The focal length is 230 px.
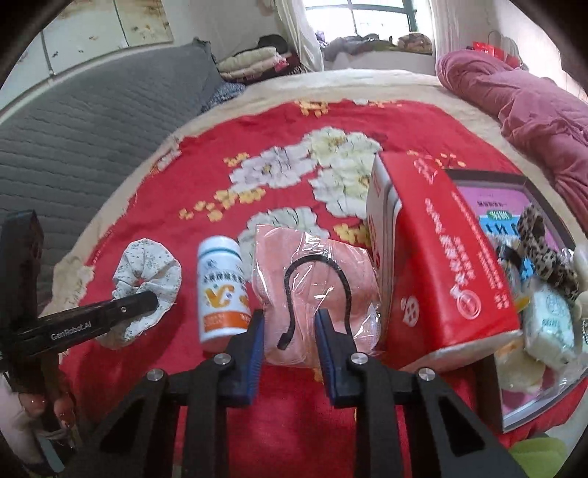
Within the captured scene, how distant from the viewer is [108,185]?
563 millimetres

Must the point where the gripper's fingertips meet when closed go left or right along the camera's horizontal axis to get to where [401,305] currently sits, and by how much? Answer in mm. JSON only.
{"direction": "right", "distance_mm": 65}

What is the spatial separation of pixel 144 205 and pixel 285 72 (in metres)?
1.68

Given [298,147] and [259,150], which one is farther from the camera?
[259,150]

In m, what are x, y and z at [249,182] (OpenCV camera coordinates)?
(-0.071, -0.125, 0.361)

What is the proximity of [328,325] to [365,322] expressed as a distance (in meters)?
0.05

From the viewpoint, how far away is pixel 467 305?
0.09 metres

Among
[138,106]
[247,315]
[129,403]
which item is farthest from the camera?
[138,106]

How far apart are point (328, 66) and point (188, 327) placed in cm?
289.2

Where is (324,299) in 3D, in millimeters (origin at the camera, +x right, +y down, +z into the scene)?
(20, 25, 132)

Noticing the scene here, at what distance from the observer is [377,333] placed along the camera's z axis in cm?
13.6

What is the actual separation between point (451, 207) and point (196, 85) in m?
1.55

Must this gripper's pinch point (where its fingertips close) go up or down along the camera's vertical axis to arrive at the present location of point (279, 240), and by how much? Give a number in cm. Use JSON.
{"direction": "up", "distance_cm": 4.7}

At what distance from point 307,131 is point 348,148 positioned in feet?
0.42

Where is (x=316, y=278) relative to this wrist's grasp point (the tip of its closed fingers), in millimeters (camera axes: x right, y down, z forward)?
(13, -24, 2)

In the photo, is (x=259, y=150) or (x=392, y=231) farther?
(x=259, y=150)

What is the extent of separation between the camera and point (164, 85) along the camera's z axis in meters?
0.78

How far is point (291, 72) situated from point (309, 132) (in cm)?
157.5

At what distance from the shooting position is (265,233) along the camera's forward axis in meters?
0.14

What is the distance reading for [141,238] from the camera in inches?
12.96

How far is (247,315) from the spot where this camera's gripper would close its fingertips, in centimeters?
6.8

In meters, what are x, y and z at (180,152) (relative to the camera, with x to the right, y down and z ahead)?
(-0.324, -0.305, 0.552)

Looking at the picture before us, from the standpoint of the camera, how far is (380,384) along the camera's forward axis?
62 millimetres

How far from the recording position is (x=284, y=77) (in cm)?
127.3

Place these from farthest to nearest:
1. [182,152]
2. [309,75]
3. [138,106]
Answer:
[309,75] > [138,106] > [182,152]

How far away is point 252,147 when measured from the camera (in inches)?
17.88

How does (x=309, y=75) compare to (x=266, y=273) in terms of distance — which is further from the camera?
(x=309, y=75)
